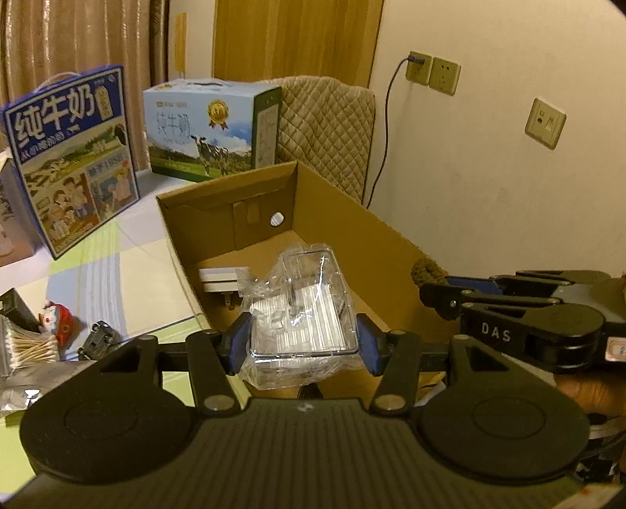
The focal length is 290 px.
Operator: Which is closer to where the photo was taken from, the surface at (535, 303) or the surface at (395, 226)?
Robot: The surface at (535, 303)
Operator: Estimate the true distance between the surface at (448, 235) and the surface at (491, 50). Round it. Write numbers in words.
Robot: Fifty-three centimetres
Operator: In this picture, how far from the camera is the surface at (418, 353)? Round it. Write numbers in words.
Robot: Eight centimetres
Operator: how far away is the surface at (296, 318) from the camera in this shot
Round it. Write numbers in words.
Robot: Fifteen centimetres
Operator: Give me the range from the camera to the surface at (448, 235). Round it. Write numbers in words.
Robot: Seventy-seven centimetres
Operator: How far from the camera would you say the surface at (491, 50) is? Round it. Write numbers in words.
Robot: Forty-six centimetres
Operator: For this image, determine the depth of the surface at (403, 229). Round it. Write numbers in words.
Robot: Ninety-two centimetres
